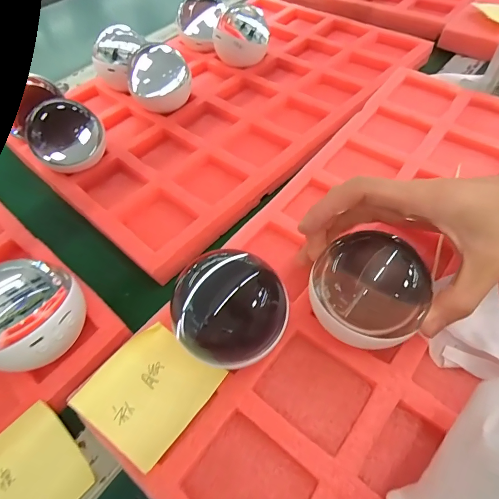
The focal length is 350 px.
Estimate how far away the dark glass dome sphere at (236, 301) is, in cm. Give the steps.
Endpoints: (229, 249), (229, 369)
True size ~ 8.0 cm
Size in the image = 369 - 249 = 120 px
Distance = focal length * true size / size in the image = 350 * 8.0 / 120 = 23.3 cm
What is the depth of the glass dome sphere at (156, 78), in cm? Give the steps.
Endpoints: (159, 42), (159, 113)
True size ~ 8.6 cm
Size in the image = 113 - 42 = 71 px
Distance = focal length * true size / size in the image = 350 * 8.6 / 71 = 42.4 cm
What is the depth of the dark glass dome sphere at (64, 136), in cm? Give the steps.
Endpoints: (23, 136), (105, 136)
True size ~ 8.8 cm
Size in the image = 105 - 23 = 82 px
Distance = focal length * true size / size in the image = 350 * 8.8 / 82 = 37.6 cm
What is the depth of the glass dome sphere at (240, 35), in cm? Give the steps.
Endpoints: (241, 3), (240, 67)
True size ~ 8.8 cm
Size in the image = sqrt((241 - 240)**2 + (67 - 3)**2) = 64 px
Distance = focal length * true size / size in the image = 350 * 8.8 / 64 = 48.1 cm
